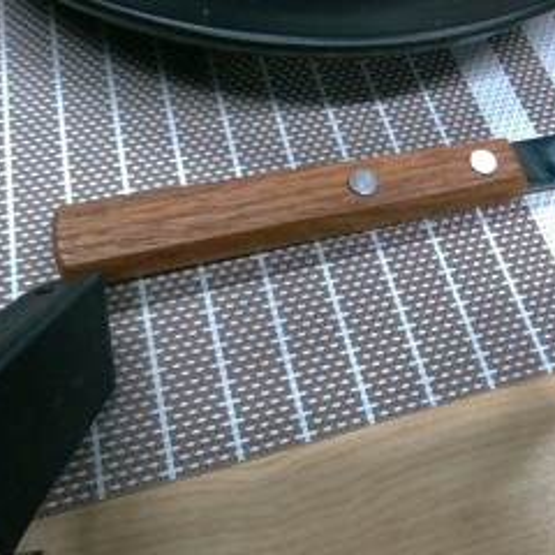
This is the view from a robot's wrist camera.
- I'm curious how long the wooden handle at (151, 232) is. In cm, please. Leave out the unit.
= 9.8
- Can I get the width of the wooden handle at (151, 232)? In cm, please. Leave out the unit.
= 1.5
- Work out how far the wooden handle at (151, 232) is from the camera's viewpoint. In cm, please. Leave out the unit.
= 9.8
